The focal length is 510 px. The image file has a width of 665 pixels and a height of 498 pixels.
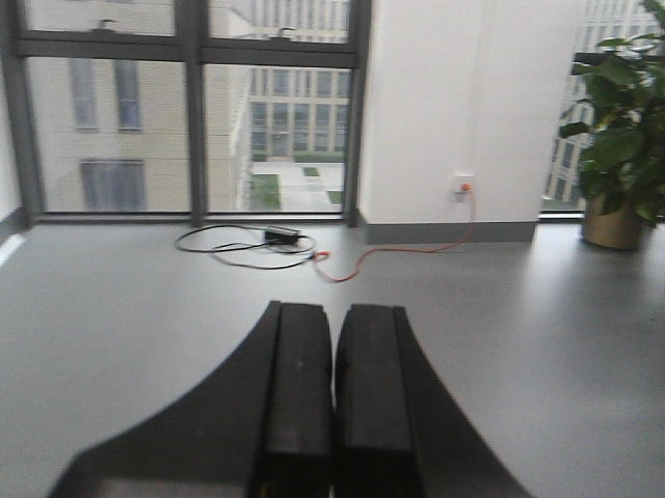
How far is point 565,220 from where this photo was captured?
2906 millimetres

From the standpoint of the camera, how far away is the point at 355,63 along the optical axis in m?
2.522

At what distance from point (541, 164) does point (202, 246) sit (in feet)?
5.702

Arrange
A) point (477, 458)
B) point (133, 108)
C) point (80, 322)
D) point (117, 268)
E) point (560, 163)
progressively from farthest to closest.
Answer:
1. point (560, 163)
2. point (133, 108)
3. point (117, 268)
4. point (80, 322)
5. point (477, 458)

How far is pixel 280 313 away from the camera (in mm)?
124

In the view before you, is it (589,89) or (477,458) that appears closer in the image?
(477,458)

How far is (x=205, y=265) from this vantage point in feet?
7.285

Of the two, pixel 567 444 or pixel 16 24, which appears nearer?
pixel 567 444

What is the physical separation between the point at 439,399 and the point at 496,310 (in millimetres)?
1978

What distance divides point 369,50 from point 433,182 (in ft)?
2.343

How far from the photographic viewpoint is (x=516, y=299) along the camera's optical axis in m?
2.036

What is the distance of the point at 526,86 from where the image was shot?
8.071ft

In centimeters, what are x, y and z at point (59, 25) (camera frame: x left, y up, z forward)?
(121.5, 91.6, 235.4)

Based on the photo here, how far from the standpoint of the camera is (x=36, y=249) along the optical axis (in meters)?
2.304

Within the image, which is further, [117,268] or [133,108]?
[133,108]

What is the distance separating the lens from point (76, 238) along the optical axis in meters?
2.456

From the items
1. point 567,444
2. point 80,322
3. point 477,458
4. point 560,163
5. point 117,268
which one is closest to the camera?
point 477,458

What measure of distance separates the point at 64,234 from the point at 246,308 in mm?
1168

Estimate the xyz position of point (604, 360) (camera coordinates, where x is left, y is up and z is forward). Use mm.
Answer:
(-911, -446, 1660)

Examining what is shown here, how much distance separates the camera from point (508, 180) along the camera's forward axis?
2.585 metres

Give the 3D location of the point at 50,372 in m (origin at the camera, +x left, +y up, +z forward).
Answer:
(0.799, -0.439, 1.492)

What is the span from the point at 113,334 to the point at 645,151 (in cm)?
235.8

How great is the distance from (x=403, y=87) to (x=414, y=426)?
243.5 cm
